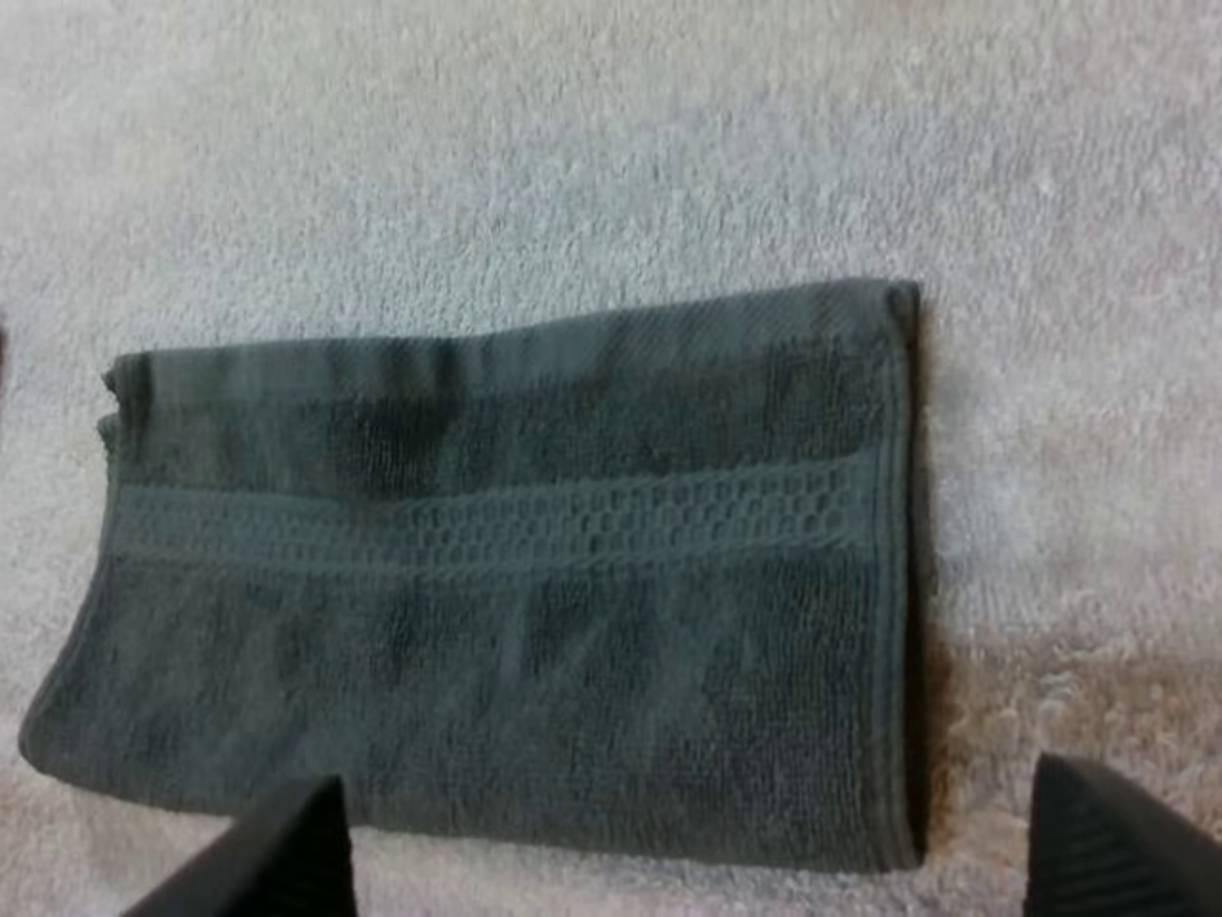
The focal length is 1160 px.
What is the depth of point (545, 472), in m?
0.338
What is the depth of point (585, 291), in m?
0.345
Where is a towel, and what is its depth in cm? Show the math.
Location: (518, 575)
Edges: (468, 336), (469, 835)
Size in pixels = √((469 − 468)² + (835 − 336)²) = 499 px
Real size ≈ 14.9 cm
Depth = focal length × real size ÷ size in pixels = 1160 × 14.9 ÷ 499 = 34.6 cm
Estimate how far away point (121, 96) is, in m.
0.479
